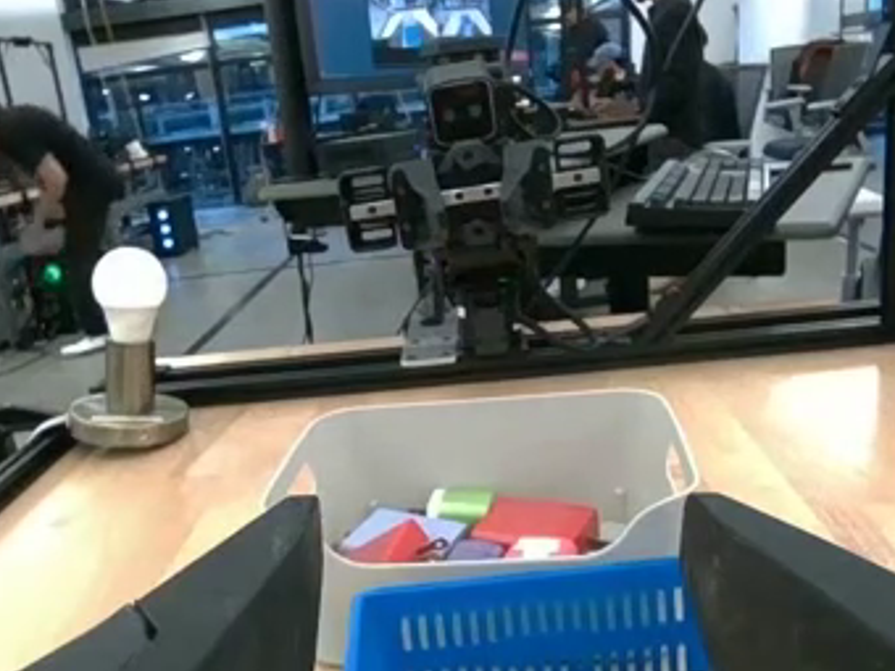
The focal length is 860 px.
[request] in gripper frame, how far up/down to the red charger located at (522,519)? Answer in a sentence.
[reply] The up/down move of the end effector in its own frame that lines it up with the red charger located at (522,519) is 6.6 inches down.
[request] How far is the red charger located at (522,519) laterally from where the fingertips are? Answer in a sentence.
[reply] Measured left/right from the fingertips, the red charger located at (522,519) sits 1.7 inches to the right.
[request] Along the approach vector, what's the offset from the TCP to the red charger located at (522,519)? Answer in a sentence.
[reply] In the gripper's forward direction, the gap from the tips to the red charger located at (522,519) measures 11.7 inches.
